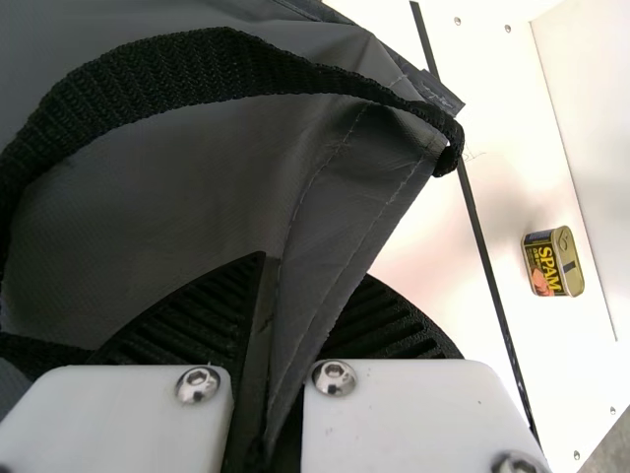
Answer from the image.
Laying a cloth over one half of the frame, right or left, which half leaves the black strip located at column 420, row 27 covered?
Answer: right
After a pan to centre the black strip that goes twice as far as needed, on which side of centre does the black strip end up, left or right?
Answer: left
